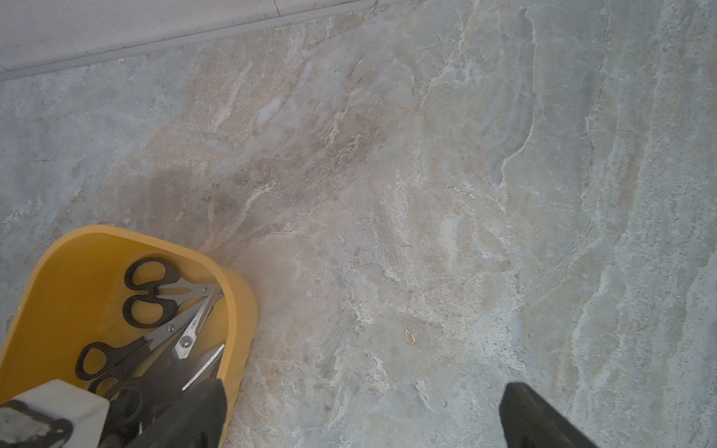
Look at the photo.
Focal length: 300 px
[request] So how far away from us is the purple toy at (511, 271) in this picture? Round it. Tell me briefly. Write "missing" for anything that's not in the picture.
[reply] missing
